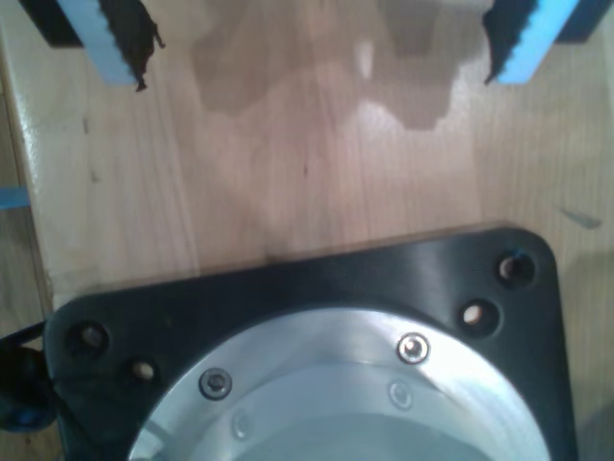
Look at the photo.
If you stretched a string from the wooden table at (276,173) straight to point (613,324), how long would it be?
11.2 cm
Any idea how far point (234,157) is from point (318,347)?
6.1 cm
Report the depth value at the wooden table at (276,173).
17.0 cm
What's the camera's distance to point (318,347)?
14.4 cm
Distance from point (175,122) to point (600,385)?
15.1 cm
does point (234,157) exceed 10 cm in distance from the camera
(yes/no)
yes
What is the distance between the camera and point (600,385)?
18.2 cm
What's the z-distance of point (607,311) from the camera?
18.0 cm
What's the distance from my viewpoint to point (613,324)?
18.0 cm
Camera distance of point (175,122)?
16.8 cm
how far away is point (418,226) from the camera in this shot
17.4 cm
